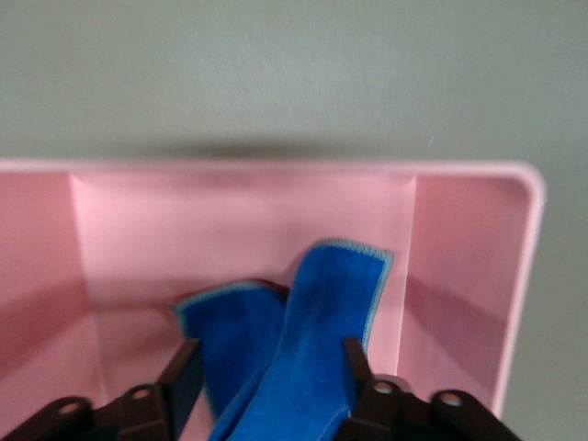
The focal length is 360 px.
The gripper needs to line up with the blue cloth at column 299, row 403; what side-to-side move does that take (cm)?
1.2 centimetres right

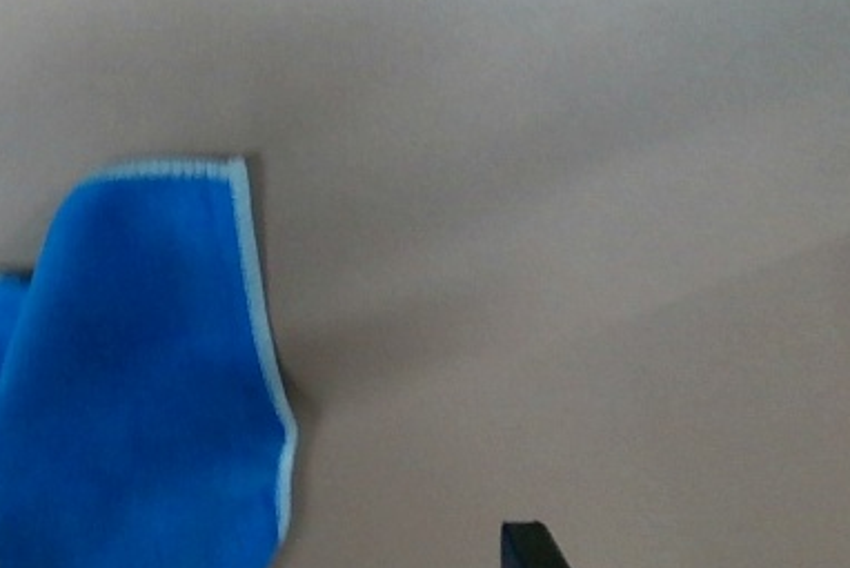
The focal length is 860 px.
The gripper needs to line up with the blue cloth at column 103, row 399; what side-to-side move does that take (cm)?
5.9 centimetres left

